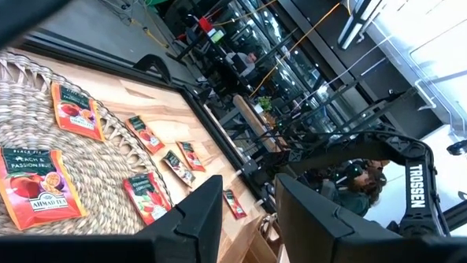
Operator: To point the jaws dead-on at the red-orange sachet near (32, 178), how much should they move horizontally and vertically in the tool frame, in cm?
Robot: Left 18.2 cm, down 5.0 cm.
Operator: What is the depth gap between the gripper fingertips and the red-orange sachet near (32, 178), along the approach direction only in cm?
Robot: Approx. 10.1 cm.
